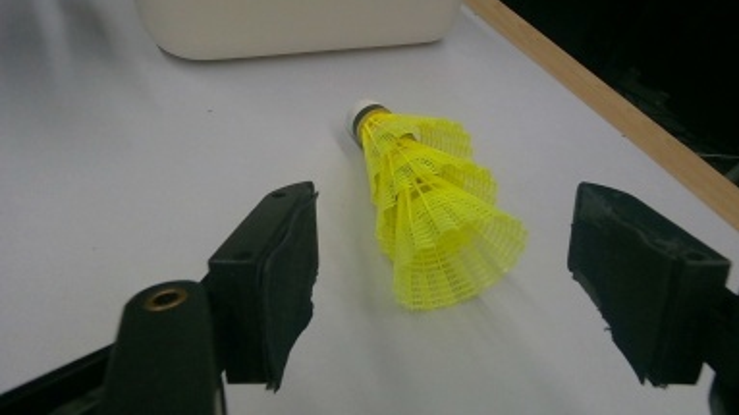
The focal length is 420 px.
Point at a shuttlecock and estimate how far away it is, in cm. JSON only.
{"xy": [435, 213], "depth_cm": 18.2}
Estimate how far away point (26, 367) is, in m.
0.15
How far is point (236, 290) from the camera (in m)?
0.07
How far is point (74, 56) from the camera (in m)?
0.26
